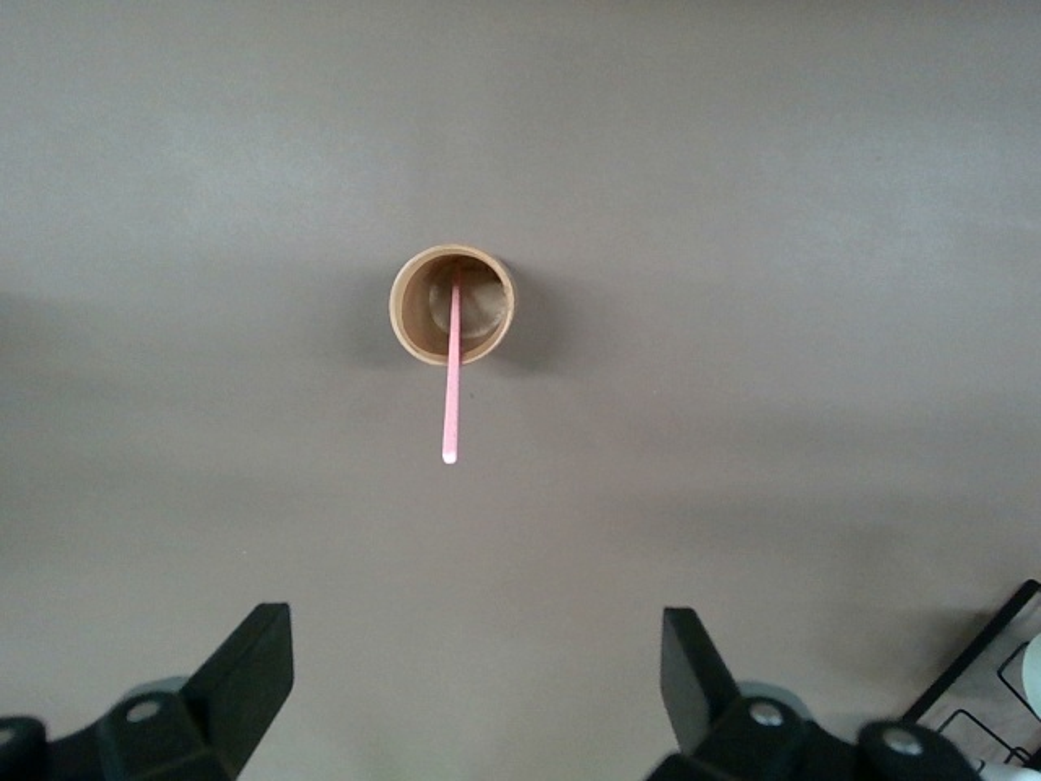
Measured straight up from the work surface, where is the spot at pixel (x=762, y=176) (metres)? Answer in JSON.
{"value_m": 0.000}
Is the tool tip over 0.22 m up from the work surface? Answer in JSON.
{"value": true}
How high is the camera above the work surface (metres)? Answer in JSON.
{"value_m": 0.540}
